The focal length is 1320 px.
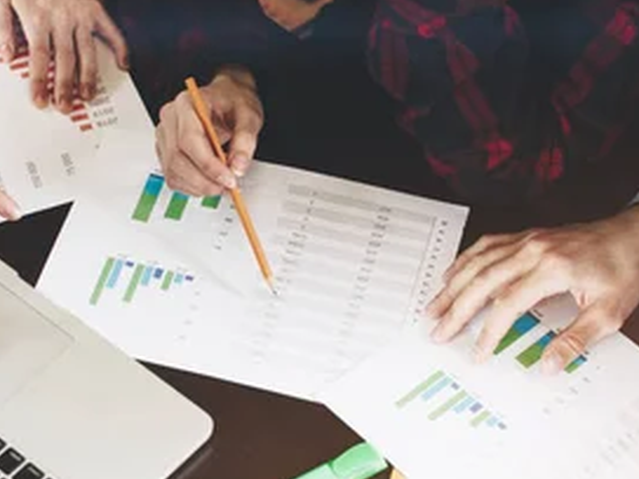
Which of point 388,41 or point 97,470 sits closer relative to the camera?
point 97,470

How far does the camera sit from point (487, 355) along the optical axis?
45.2 inches

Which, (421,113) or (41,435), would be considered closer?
(41,435)

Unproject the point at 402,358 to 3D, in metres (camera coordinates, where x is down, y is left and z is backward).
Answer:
(0.10, -0.07, -1.15)

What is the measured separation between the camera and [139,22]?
1.37 meters

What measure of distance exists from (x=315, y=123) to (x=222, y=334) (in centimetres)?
26

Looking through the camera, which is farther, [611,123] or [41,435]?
[611,123]

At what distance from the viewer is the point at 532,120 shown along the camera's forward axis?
1347mm

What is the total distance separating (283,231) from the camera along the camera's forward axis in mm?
1218

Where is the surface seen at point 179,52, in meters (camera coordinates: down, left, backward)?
(-0.19, 0.14, -1.34)

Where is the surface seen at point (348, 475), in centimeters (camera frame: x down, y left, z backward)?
(19, -2, -108)

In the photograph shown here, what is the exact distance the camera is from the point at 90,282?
46.3 inches

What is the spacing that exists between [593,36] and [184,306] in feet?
1.67

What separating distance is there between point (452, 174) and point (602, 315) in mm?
207

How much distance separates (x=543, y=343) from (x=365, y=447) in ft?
0.64

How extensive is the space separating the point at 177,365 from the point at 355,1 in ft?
1.50

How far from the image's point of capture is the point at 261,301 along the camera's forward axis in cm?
118

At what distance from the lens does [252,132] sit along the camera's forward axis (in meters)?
1.25

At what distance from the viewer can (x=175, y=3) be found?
1.39 metres

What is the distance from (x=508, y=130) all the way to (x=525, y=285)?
224mm

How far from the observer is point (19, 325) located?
115 cm
